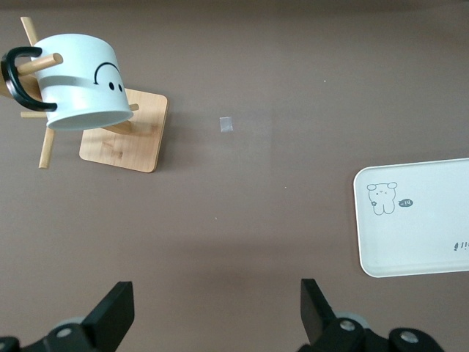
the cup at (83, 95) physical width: 110 millimetres.
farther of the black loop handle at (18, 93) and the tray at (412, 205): The tray.
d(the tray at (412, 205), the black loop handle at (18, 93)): 641 millimetres.
